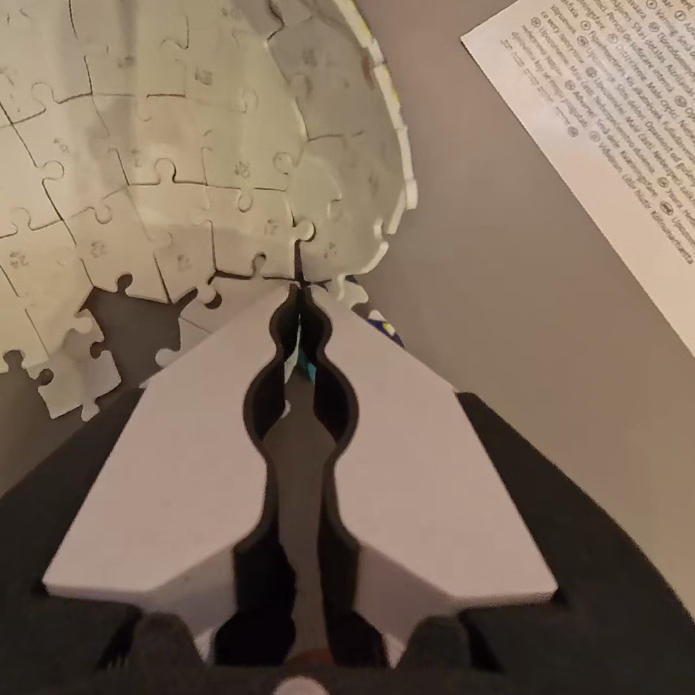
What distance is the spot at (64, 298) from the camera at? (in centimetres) 15.3 centimetres, roughly.
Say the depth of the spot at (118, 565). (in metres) 0.064 metres.
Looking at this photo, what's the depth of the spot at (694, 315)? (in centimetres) Close to 14.7 centimetres.
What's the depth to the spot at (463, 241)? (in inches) I'd estimate 6.1 inches.
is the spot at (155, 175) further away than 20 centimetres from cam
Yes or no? No
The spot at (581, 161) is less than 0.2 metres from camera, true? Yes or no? Yes
